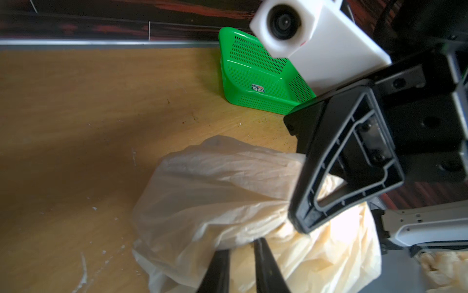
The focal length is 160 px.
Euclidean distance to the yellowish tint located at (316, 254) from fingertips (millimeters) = 48
